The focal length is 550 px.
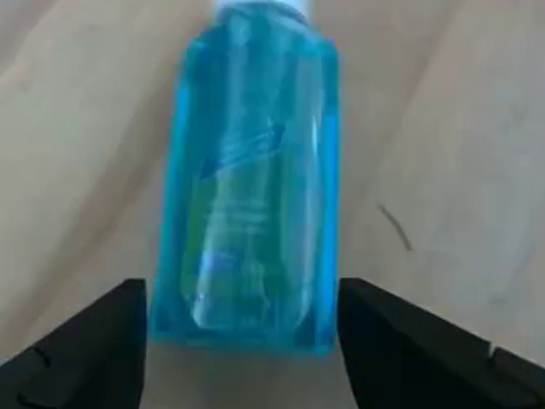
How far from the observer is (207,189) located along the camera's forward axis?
101mm

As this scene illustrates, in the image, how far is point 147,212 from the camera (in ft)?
0.394

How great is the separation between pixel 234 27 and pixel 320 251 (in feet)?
0.158

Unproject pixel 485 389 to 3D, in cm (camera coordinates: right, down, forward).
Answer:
(2.4, 2.1, 6.7)

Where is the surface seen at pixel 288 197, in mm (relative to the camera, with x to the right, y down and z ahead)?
(2, -1, 102)

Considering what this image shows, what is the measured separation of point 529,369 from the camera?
7.4 cm

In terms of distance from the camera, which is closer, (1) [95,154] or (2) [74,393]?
(2) [74,393]

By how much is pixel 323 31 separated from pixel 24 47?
7.6 cm

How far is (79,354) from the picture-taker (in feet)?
0.223

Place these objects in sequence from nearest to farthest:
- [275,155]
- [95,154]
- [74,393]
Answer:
[74,393] < [275,155] < [95,154]

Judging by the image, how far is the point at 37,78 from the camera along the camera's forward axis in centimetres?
12.8

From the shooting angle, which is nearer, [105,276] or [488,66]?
[105,276]

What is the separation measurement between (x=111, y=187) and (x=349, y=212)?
54 mm

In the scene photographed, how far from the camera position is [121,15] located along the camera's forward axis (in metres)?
0.136

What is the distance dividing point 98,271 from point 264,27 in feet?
0.204

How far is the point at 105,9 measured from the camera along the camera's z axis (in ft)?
0.447

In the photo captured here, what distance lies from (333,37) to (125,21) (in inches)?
2.08

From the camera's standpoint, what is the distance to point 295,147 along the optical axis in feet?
0.344

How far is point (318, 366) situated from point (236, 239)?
0.034 meters

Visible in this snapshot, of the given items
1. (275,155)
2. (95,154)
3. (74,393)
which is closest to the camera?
(74,393)

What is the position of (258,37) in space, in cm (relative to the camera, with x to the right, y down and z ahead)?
(-0.3, -3.3, 11.0)

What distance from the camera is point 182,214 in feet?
0.333

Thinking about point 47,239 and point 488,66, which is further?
point 488,66
